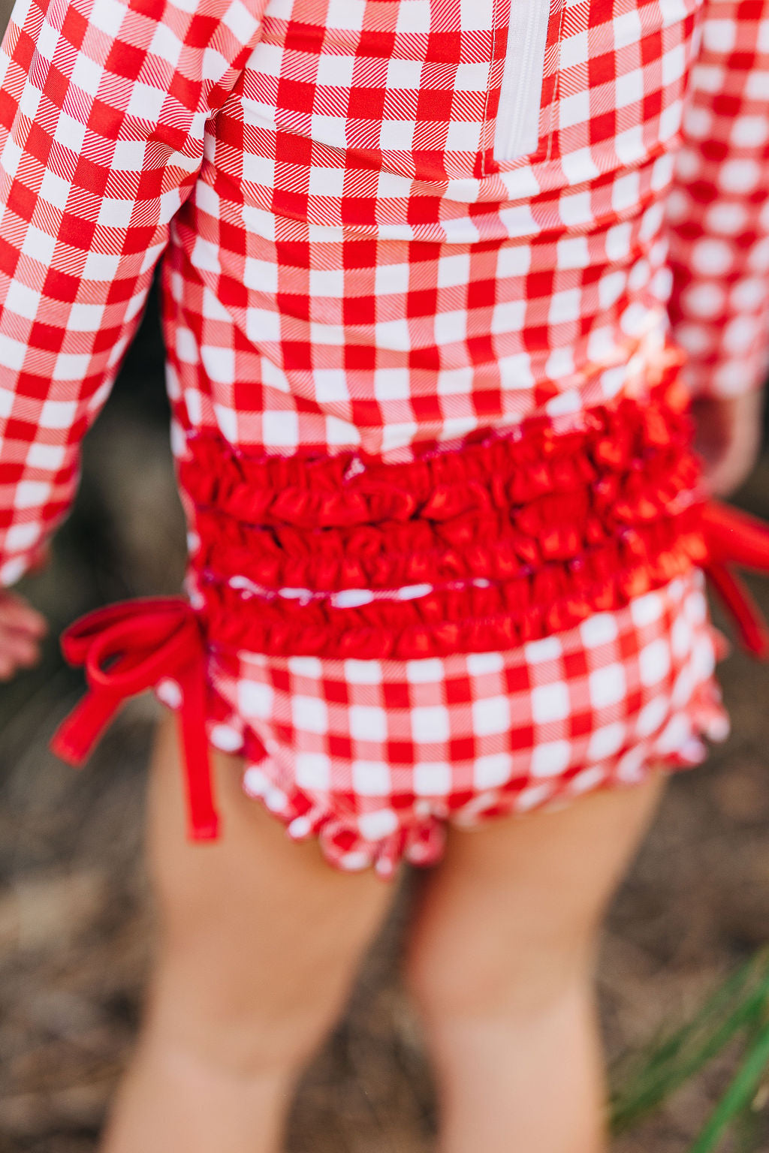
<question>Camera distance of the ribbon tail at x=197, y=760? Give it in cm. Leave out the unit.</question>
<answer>73.0</answer>
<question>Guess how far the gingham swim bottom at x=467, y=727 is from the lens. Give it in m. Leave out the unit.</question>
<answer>0.713</answer>
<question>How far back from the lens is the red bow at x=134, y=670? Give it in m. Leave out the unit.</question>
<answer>0.723</answer>
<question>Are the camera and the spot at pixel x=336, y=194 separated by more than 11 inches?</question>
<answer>yes</answer>
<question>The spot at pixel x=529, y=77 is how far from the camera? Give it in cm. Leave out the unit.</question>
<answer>64.0</answer>
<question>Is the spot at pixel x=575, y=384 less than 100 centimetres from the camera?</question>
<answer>yes</answer>
